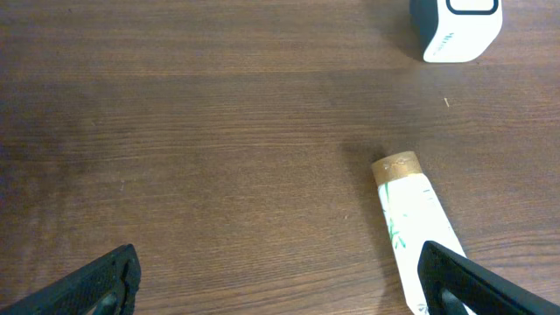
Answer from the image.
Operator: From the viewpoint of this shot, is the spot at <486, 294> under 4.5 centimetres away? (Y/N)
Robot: N
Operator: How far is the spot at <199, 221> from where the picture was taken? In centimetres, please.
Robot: 29.6 centimetres
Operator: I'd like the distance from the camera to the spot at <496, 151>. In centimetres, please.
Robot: 36.2 centimetres
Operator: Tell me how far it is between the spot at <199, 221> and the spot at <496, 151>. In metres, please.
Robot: 0.376 metres
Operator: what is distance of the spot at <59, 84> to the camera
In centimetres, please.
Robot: 33.8 centimetres
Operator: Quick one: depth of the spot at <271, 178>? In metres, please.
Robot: 0.320 metres
